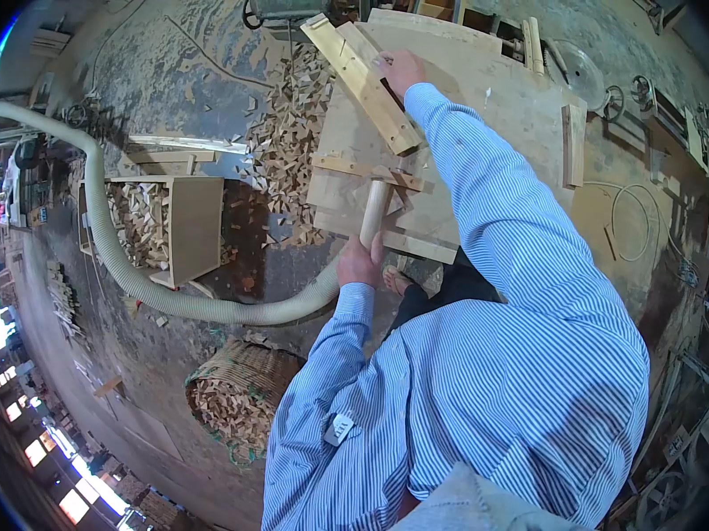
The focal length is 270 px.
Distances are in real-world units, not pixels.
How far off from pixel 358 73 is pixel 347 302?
0.496 metres

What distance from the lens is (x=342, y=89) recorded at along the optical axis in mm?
523

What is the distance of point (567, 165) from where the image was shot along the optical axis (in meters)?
0.466

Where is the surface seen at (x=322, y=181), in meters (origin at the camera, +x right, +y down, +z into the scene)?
(-0.072, -0.185, 0.580)

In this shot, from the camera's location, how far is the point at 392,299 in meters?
1.573

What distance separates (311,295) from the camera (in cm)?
154.8

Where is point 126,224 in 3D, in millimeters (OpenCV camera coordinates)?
(-1319, -238, 1159)

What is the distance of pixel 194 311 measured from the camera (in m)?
1.800

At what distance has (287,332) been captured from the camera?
170.8 centimetres

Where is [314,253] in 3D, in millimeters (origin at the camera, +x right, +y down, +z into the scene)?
(-229, -67, 1541)

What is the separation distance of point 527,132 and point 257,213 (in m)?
1.403

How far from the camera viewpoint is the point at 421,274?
1459 mm

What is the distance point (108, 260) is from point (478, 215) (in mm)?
1594

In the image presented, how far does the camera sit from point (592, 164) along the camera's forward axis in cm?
112.0

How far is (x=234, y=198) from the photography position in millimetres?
1457
